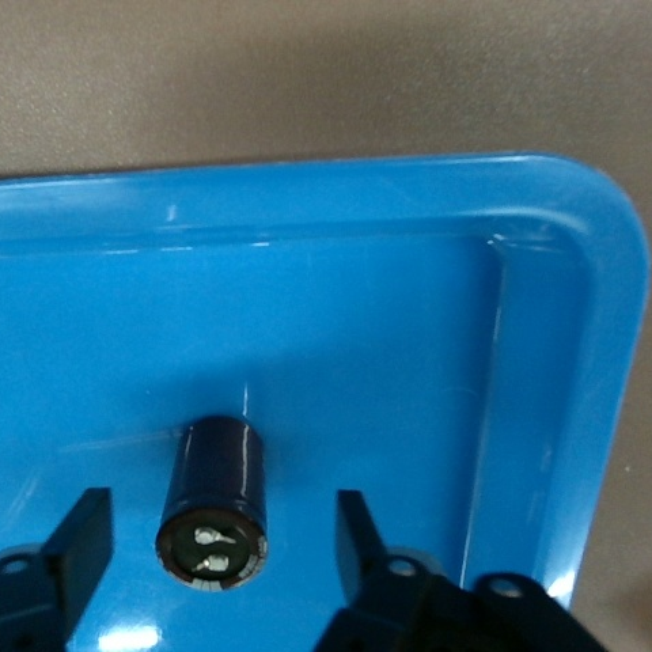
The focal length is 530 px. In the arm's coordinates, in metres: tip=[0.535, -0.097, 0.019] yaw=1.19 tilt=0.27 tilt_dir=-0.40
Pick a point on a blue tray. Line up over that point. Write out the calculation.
Blue tray: at (22, 340)
Spot straight below the gripper: (222, 530)
Gap right in the image ≈ -0.060 m
Gap up in the image ≈ 0.058 m
Image right, in the arm's axes = (cos(yaw), sin(yaw)) = (cos(1.19), sin(1.19)) = (0.372, 0.928)
Image up, in the arm's axes = (-sin(yaw), cos(yaw)) = (-0.928, 0.372)
Move = gap right × image right + gap up × image up = -0.060 × (0.372, 0.928) + 0.058 × (-0.928, 0.372) = (-0.076, -0.034) m
New position = tip + move = (0.535, -0.097) + (-0.076, -0.034) = (0.459, -0.131) m
Length of the move = √((-0.076)² + (-0.034)²) = 0.083 m
Lined up before moving (within 0.02 m)? 0.083 ≥ 0.02, so no
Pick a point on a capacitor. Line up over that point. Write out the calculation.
Capacitor: at (213, 503)
Spot straight below the gripper: (222, 530)
Gap right in the image ≈ 0.001 m
Gap up in the image ≈ 0.028 m
Image right, in the arm's axes = (cos(yaw), sin(yaw)) = (cos(1.19), sin(1.19)) = (0.372, 0.928)
Image up, in the arm's axes = (-sin(yaw), cos(yaw)) = (-0.928, 0.372)
Move = gap right × image right + gap up × image up = 0.001 × (0.372, 0.928) + 0.028 × (-0.928, 0.372) = (-0.026, 0.011) m
New position = tip + move = (0.535, -0.097) + (-0.026, 0.011) = (0.509, -0.086) m
Length of the move = √((-0.026)² + 0.011²) = 0.028 m
Lined up before moving (within 0.02 m)? 0.028 ≥ 0.02, so no
